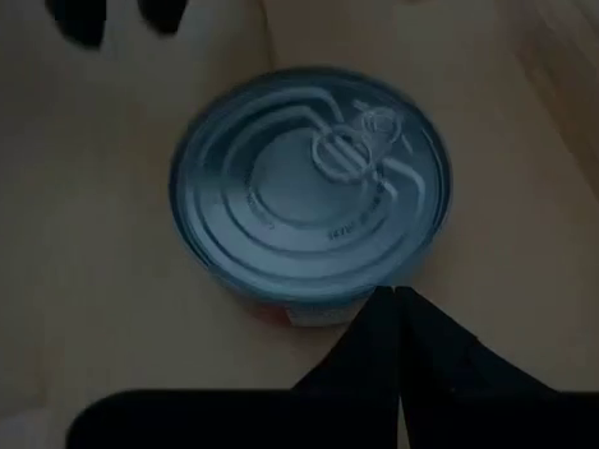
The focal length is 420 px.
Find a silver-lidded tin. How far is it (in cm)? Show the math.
Pixel: (309, 180)
Endpoints: (219, 277), (401, 96)
Apparent size = √((401 - 219)² + (277 - 96)²) = 257 px
Actual size ≈ 7.8 cm
Distance from the camera = focal length · actual size / apparent size = 420 · 7.8 / 257 = 12.7 cm
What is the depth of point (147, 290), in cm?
13.9
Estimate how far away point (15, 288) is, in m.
0.137
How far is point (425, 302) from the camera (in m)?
0.094
